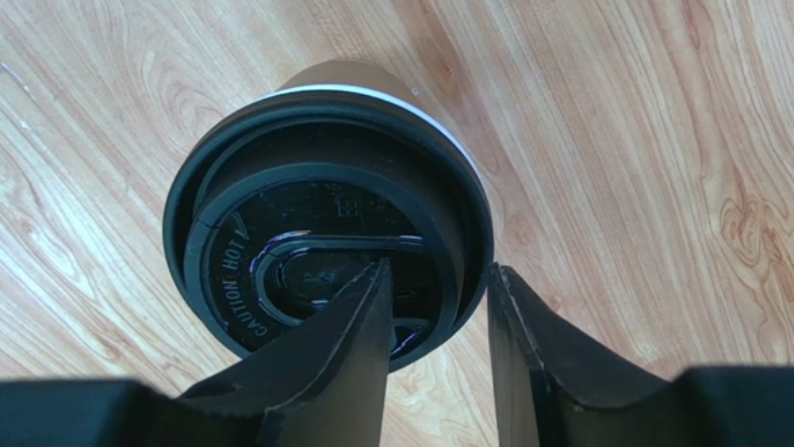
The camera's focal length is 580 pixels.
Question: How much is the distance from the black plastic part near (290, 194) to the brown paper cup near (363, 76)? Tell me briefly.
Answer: The distance is about 0.079 meters.

